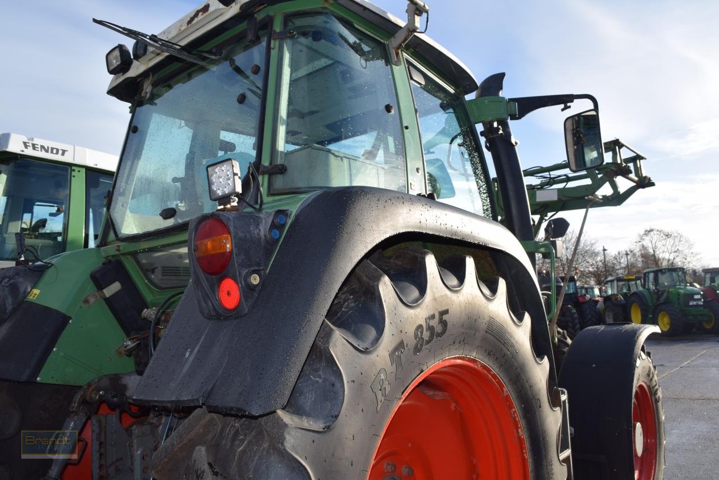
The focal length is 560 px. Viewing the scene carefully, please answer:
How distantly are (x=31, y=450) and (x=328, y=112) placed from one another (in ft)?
6.08

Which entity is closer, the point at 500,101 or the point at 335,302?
the point at 335,302

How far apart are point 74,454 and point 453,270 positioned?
1.72 m

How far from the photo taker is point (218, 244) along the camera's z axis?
4.68 feet

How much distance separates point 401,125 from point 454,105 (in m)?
0.83

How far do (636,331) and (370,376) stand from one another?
231 cm

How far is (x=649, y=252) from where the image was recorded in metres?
67.8

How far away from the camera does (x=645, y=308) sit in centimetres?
1969

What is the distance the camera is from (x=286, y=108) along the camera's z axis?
2.07 meters

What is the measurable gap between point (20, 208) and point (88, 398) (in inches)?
191

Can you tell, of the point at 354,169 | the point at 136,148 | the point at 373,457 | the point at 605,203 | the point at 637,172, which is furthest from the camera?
the point at 605,203

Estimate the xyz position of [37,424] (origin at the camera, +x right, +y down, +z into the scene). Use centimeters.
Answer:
(-136, 78, 237)

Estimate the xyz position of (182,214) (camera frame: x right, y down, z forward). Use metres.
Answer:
(-0.74, -0.11, 2.36)

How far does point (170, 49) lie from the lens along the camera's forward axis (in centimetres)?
236

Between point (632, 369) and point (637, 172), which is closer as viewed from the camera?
point (632, 369)

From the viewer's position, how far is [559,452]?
2195 mm

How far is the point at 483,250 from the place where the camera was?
2.31m

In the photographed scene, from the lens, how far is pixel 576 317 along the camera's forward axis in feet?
50.2

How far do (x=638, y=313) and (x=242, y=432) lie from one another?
22.1m

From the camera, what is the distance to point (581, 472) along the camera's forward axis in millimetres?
2865

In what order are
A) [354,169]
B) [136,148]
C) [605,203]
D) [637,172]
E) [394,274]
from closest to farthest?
[394,274] → [354,169] → [136,148] → [637,172] → [605,203]

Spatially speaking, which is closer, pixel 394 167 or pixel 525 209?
pixel 394 167

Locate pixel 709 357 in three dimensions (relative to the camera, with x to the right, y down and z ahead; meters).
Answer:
(7.74, 2.61, 12.38)
